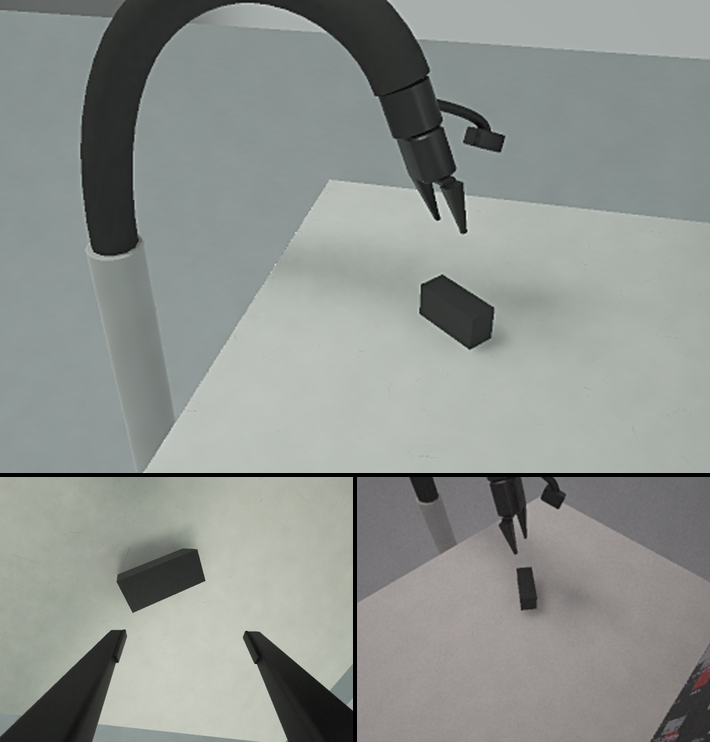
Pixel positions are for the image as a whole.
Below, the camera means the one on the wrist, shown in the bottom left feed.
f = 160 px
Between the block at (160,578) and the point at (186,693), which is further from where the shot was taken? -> The point at (186,693).
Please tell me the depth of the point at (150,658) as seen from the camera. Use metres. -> ~0.291 m.
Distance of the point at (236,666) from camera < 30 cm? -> No.
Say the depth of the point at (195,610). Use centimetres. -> ~28.4 cm.
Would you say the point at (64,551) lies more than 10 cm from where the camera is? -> Yes.
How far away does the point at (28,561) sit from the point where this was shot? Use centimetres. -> ~19.2 cm.
